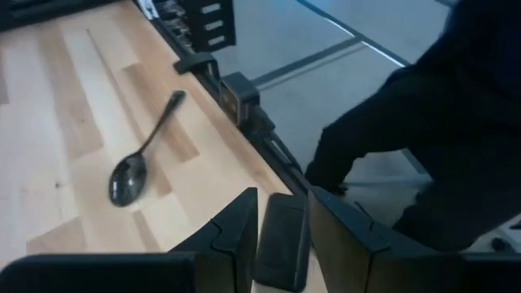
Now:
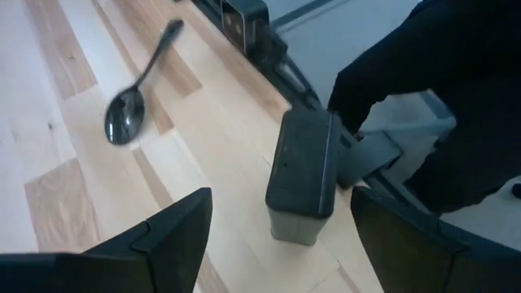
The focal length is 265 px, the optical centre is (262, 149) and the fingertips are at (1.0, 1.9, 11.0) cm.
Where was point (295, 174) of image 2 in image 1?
[276, 252]
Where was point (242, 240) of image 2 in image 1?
out of view
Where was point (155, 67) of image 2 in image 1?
[158, 134]
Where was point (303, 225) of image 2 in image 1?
out of view
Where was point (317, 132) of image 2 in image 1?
[294, 215]
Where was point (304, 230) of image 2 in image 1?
out of view
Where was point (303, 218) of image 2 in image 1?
[281, 290]
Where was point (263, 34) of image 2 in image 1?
[254, 113]
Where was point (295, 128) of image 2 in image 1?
[277, 211]
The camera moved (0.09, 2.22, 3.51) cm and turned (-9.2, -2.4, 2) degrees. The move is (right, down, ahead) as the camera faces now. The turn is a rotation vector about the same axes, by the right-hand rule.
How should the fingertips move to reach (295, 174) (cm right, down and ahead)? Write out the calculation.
Match in image 1: (276, 252)
Lens distortion: small
Without the rotation = (276, 252) rotated by (9.2, 2.4, -2) degrees = (289, 205)
Parallax in y = 205 - 174 = 31 px
Pixels from centre = 205 - 149 = 56 px
Depth = (focal length * move down - pixels from centre * move ahead) / parallax = (265 * 2.22 - 56 * 3.51) / 31 = (588.3 - 196.56) / 31 = 391.74 / 31 = 12.6 cm
Right of the camera = (x - centre x) * depth / focal length = (295 - 262) * 12.6 / 265 = 1.6 cm
Down from the camera = (y - centre y) * depth / focal length = (174 - 149) * 12.6 / 265 = 1.2 cm
Offset = (right, down, depth) - fingertips = (1.6, 1.2, 12.6) - (1.0, 1.9, 11.0) = (0.6, -0.7, 1.6) cm
Would closing now pinch that exact spot? no
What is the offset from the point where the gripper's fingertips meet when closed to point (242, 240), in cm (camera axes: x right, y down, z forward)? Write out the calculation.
Match in image 1: out of view, so can't triangulate
Depth by eye ≈ 18.9 cm
Right of the camera = (x - centre x) * depth / focal length = (242 - 262) * 18.9 / 265 = -1.4 cm
Down from the camera = (y - centre y) * depth / focal length = (240 - 149) * 18.9 / 265 = 6.5 cm
Offset = (right, down, depth) - fingertips = (-1.4, 6.5, 18.9) - (1.0, 1.9, 11.0) = (-2.4, 4.6, 7.9) cm
Would closing now pinch that exact spot? no
